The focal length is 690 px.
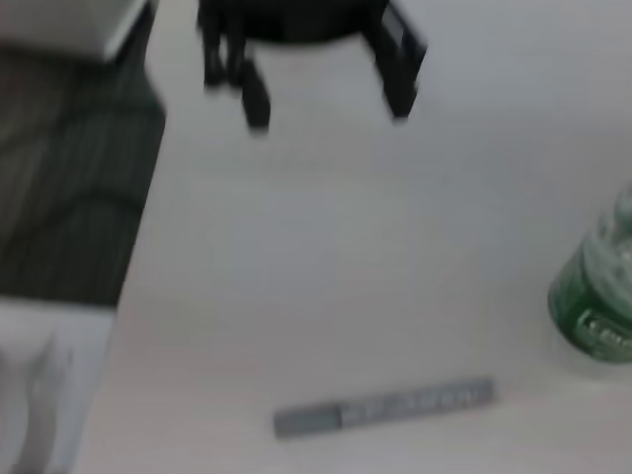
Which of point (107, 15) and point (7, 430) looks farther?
point (107, 15)

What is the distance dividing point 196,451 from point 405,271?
5.77 inches

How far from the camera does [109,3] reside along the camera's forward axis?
4.901ft

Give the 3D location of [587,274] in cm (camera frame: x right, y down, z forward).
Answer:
(11.9, 1.6, 30.1)

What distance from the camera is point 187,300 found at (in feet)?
1.25

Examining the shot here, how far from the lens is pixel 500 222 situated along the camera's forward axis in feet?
1.34

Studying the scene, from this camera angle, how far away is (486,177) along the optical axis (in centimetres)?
42.4

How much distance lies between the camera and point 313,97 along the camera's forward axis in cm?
45.4

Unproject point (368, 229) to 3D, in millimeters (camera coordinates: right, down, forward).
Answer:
(31, -4, 404)

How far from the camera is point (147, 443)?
13.56 inches

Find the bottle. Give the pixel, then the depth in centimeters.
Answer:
(631,284), 28.4 centimeters

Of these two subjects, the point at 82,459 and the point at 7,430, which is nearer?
the point at 82,459

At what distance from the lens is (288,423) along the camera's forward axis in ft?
1.14

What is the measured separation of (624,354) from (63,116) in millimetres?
1389

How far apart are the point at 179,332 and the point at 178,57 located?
0.650 ft

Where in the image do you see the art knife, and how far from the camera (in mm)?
[383, 408], 352 mm

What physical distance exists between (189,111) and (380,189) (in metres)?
0.13

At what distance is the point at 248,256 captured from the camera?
0.40 metres

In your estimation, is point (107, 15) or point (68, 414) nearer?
point (68, 414)
